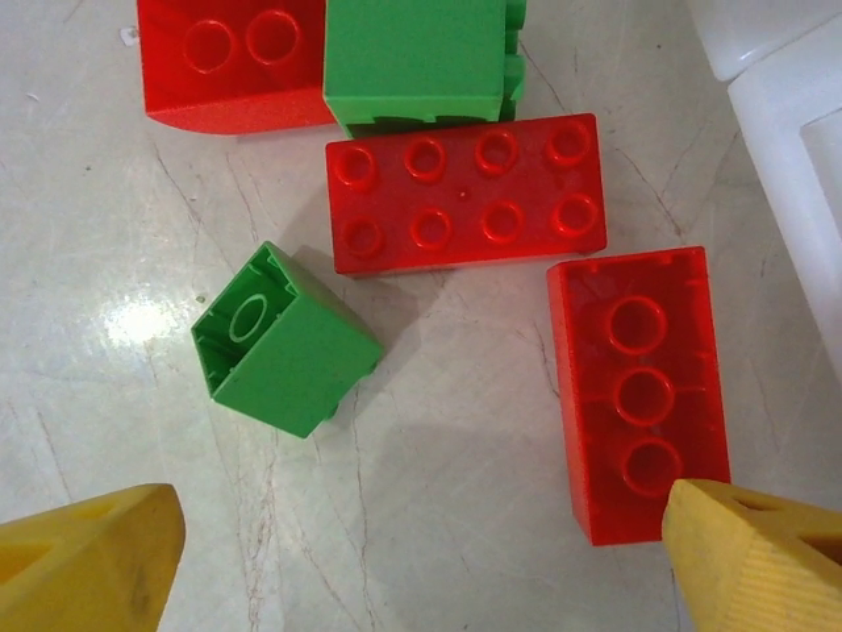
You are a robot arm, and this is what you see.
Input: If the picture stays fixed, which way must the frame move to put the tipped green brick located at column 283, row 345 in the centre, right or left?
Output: left
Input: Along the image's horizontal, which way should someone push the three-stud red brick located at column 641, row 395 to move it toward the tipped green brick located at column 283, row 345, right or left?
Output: left
